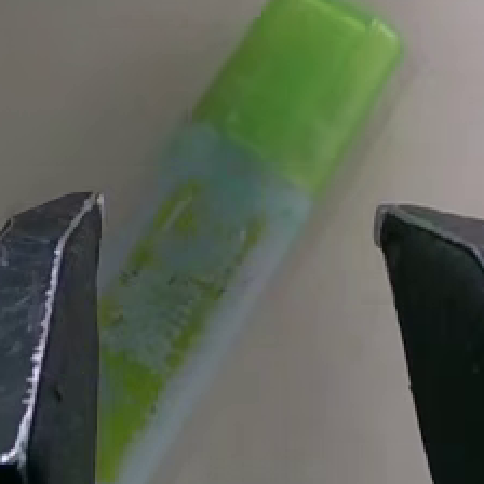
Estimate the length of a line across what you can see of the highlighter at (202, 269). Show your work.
True size ~ 2.2 cm
Endpoints: (139, 231), (252, 300)
Size in pixels = sqrt((252 - 139)**2 + (300 - 231)**2) = 132 px
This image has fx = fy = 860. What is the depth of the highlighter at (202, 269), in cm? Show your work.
Depth = focal length * true size / size in pixels = 860 * 2.2 / 132 = 14.3 cm
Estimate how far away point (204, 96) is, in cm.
15.7
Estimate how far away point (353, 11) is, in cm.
16.0
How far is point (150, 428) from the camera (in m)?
0.129
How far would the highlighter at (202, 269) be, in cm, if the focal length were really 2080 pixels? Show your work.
Depth = focal length * true size / size in pixels = 2080 * 2.2 / 132 = 34.7 cm
